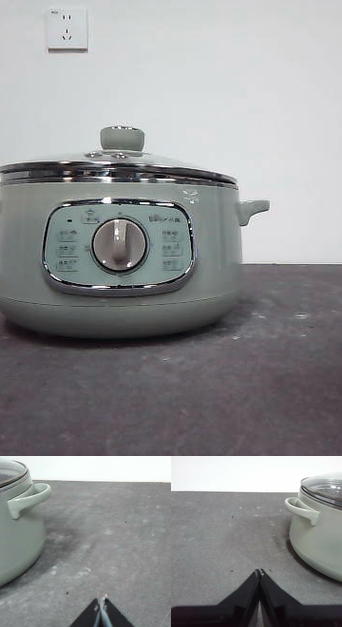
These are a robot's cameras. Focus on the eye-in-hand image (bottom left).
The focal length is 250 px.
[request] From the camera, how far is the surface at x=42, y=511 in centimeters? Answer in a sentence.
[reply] Along the camera's viewing axis, the surface at x=42, y=511 is 61.3 cm out.
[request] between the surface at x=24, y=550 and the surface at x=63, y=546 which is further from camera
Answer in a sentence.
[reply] Comparing the surface at x=63, y=546 and the surface at x=24, y=550, the more distant object is the surface at x=63, y=546.
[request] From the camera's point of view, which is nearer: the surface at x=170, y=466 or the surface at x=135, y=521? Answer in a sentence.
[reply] From the camera's viewpoint, the closer of the surface at x=170, y=466 and the surface at x=135, y=521 is the surface at x=135, y=521.
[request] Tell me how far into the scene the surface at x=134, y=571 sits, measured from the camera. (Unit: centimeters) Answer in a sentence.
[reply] The depth of the surface at x=134, y=571 is 36.2 cm.
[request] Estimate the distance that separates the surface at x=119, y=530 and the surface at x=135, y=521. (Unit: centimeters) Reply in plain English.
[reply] Straight-line distance, the surface at x=119, y=530 to the surface at x=135, y=521: 5.0 cm.
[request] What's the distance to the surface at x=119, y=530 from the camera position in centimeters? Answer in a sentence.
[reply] The camera is separated from the surface at x=119, y=530 by 48.8 cm.
